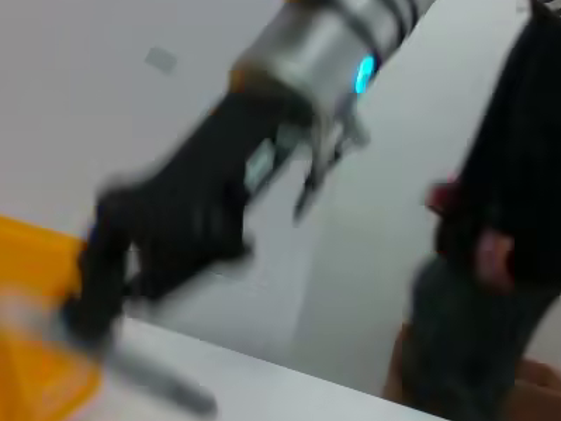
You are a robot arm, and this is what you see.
Looking at the point at [308, 362] and the point at [266, 396], the camera sits closer to the point at [266, 396].
The point at [360, 296] is farther from the camera than the point at [359, 420] by 6.4 ft.
The distance from the camera to the point at [343, 275] comes out to 8.8 ft.
The actual distance between the point at [356, 294] and the point at [177, 7] is close to 6.3 ft.
In the depth comparison of the point at [356, 294] and the point at [177, 7], the closer one is the point at [177, 7].
